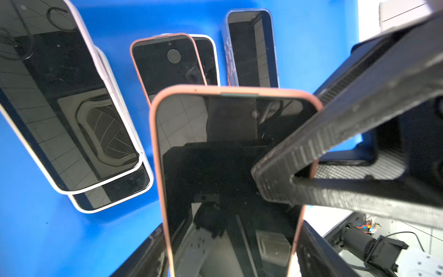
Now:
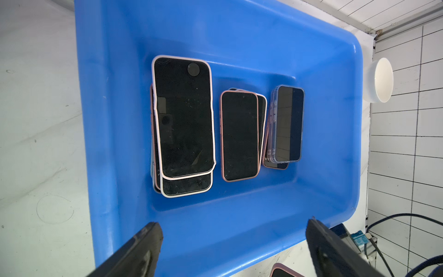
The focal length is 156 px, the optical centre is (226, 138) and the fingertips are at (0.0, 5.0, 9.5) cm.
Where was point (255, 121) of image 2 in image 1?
[200, 77]
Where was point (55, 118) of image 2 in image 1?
out of view
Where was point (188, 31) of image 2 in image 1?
out of view
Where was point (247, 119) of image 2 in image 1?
[187, 78]
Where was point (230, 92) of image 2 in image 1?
[145, 44]
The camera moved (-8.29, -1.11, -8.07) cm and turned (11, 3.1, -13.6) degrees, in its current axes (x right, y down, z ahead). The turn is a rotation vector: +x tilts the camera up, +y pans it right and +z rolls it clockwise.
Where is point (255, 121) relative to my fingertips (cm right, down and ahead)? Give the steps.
Same point in image 1: (200, 77)
Lens distortion: small
With the camera's turn undone = (200, 77) rotated by (-11, -3.1, 13.6) degrees = (204, 104)
Parallax in x = 204 - 255 = -51 px
Pixels from centre = 204 - 226 = -22 px
Depth = (focal length * move right - pixels from centre * move ahead) / parallax = (156 * (-8.29) - (-22) * (-8.07)) / (-51) = (-1293.24 - 177.54) / (-51) = -1470.78 / (-51) = 28.8 cm
Right of the camera = (x - centre x) * depth / focal length = (255 - 226) * 28.8 / 156 = 5.4 cm
Down from the camera = (y - centre y) * depth / focal length = (121 - 138) * 28.8 / 156 = -3.1 cm
Offset = (right, down, depth) - fingertips = (5.4, -3.1, 28.8) - (0.0, 5.0, 9.5) = (5.4, -8.1, 19.3) cm
Between the fingers? no
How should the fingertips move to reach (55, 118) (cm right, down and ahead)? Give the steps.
Same point in image 1: out of view, so can't triangulate
Depth by eye ~ 19.5 cm
Right of the camera ~ -21.6 cm
Down from the camera ~ -2.4 cm
Offset = (right, down, depth) - fingertips = (-21.6, -2.4, 19.5) - (0.0, 5.0, 9.5) = (-21.6, -7.4, 10.0) cm
Between the fingers? no
